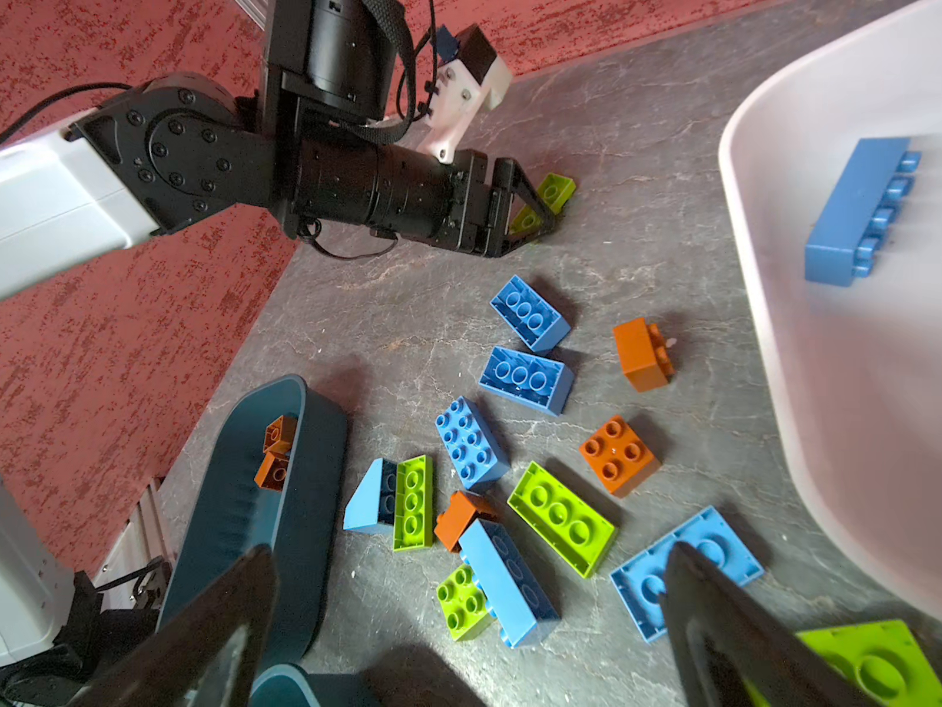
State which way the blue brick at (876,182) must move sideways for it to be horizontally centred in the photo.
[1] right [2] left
2
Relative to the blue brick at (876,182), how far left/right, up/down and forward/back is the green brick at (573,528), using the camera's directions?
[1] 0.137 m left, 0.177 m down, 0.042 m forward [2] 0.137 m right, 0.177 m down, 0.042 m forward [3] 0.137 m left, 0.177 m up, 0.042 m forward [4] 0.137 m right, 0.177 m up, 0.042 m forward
1
